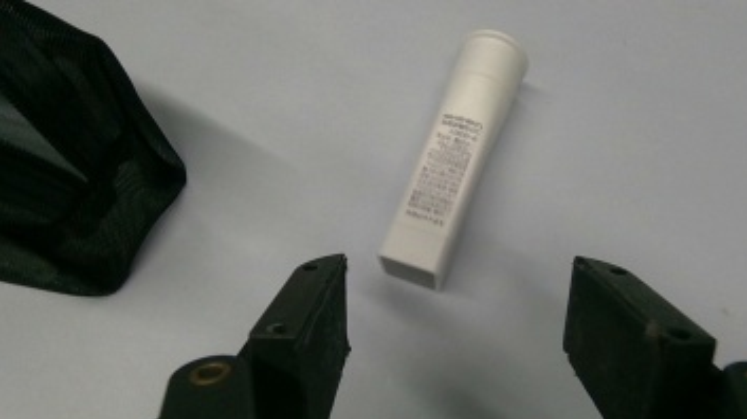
Question: In three-dimensional space, how far apart are the pouch at pixel (49, 168) and the tube at pixel (451, 159)? Answer in a sentence.
Answer: Taking depth into account, the pouch at pixel (49, 168) and the tube at pixel (451, 159) are 11.0 cm apart.

Question: width check, the tube at pixel (451, 159) vs 0.9 cm: is it wider
True or false?
Answer: true

Question: What is the true length of the tube at pixel (451, 159), not its size in pixels? Answer in a sentence.
Answer: The real-world length of the tube at pixel (451, 159) comes to approximately 9.0 cm.

Question: How far is the pouch at pixel (49, 168) from where the picture was taken? Answer in a sentence.
Answer: From where the picture was taken, the pouch at pixel (49, 168) is about 11.9 cm away.

